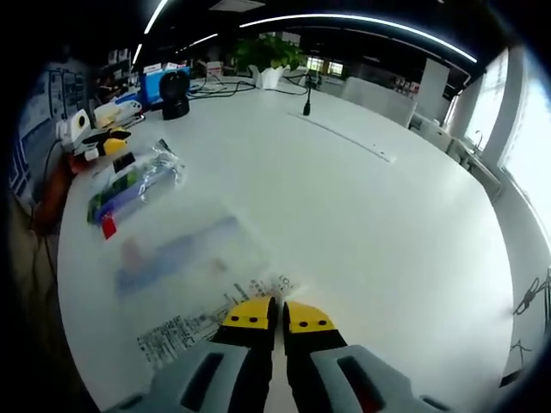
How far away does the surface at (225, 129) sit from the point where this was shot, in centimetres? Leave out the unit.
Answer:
32.2
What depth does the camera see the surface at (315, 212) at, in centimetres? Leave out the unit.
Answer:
19.0
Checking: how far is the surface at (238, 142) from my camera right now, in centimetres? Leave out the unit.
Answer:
28.5
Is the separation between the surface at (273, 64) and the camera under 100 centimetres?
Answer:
Yes
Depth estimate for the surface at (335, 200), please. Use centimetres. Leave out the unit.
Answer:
20.9
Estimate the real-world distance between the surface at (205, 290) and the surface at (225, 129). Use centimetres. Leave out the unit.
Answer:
30.7
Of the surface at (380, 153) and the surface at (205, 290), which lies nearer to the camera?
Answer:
surface at (205, 290)
